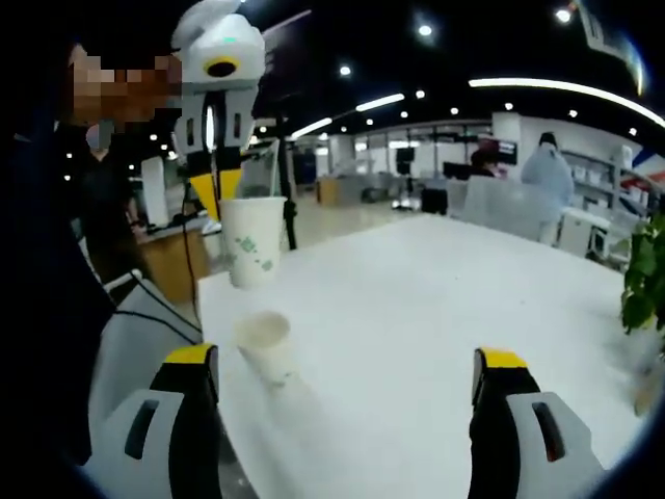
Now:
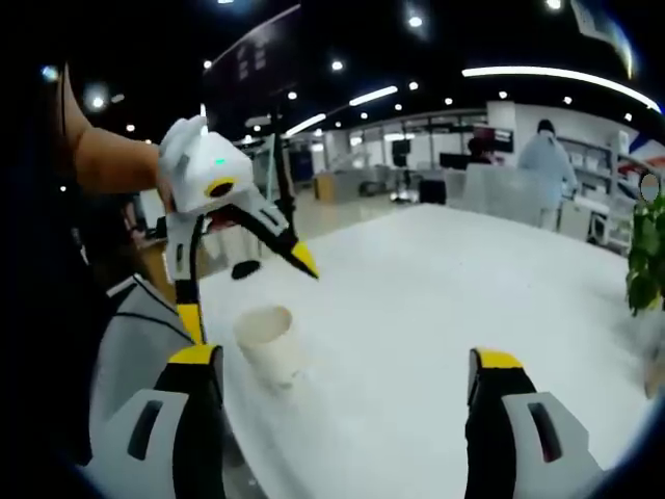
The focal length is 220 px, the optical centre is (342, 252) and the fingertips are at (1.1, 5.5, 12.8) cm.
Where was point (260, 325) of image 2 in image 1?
[256, 330]
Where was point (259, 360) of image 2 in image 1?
[255, 363]
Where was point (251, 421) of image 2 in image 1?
[246, 421]
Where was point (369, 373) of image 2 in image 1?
[364, 380]
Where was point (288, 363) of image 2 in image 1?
[284, 367]
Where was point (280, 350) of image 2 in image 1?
[276, 355]
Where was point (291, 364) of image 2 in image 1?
[287, 368]
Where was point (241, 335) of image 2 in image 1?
[237, 338]
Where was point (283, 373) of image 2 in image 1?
[278, 377]
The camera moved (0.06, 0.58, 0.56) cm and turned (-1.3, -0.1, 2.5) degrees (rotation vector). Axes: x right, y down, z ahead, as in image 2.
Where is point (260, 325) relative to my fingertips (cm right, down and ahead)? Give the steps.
Same point in image 1: (256, 330)
Lens distortion: small
Corrected for the turn = (256, 330) rotated by (1.3, 0.1, -2.5) degrees = (260, 328)
Shift in y = 328 − 325 = 3 px, too small to triangulate
Depth by eye ≈ 25.5 cm
Right of the camera ≈ -10.5 cm
Down from the camera ≈ 9.3 cm
Offset = (right, down, depth) − fingertips = (-10.5, 9.3, 25.5) − (1.1, 5.5, 12.8) = (-11.6, 3.8, 12.7) cm
Would the fingertips close on that exact spot? no
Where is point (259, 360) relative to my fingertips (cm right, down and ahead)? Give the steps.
Same point in image 1: (255, 363)
Lens distortion: too large to triangulate
Depth by eye ≈ 21.3 cm
Right of the camera ≈ -9.4 cm
Down from the camera ≈ 12.0 cm
Offset = (right, down, depth) − fingertips = (-9.4, 12.0, 21.3) − (1.1, 5.5, 12.8) = (-10.5, 6.5, 8.5) cm
Would the fingertips close on that exact spot? no
